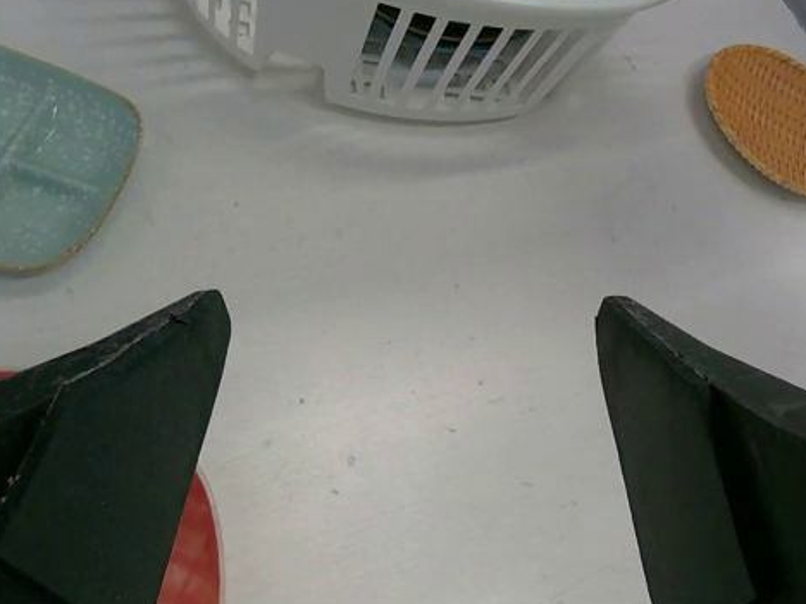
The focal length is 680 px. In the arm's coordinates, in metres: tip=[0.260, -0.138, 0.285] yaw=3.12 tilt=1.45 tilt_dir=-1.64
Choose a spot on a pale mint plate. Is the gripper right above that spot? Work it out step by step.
Pale mint plate: pixel (16, 150)
Going straight down, the gripper lands at: (264, 513)
Error right in the picture ≈ -0.177 m
Error up in the picture ≈ 0.192 m
Picture right, in the arm's axes = (cos(yaw), sin(yaw)) = (cos(3.12), sin(3.12)) = (-1.000, 0.022)
Picture up, in the arm's axes = (-sin(yaw), cos(yaw)) = (-0.022, -1.000)
Move = error right × picture right + error up × picture up = -0.177 × (-1.000, 0.022) + 0.192 × (-0.022, -1.000) = (0.173, -0.196) m
Goal = tip + move = (0.260, -0.138) + (0.173, -0.196) = (0.433, -0.334) m
Distance to move = √(0.173² + (-0.196)²) = 0.261 m
Lined up (within 0.02 m)? 0.261 ≥ 0.02, so no
